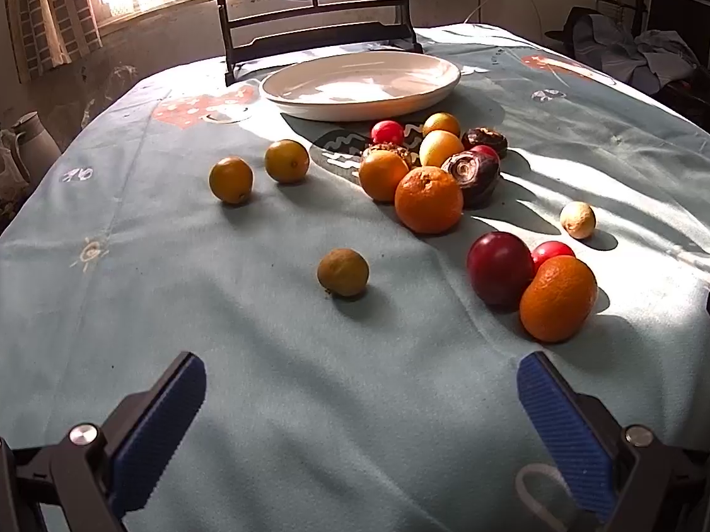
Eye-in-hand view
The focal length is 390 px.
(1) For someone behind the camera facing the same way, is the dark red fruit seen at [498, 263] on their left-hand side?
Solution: no
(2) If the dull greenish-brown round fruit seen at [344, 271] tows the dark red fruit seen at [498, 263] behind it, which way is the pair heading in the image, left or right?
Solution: left
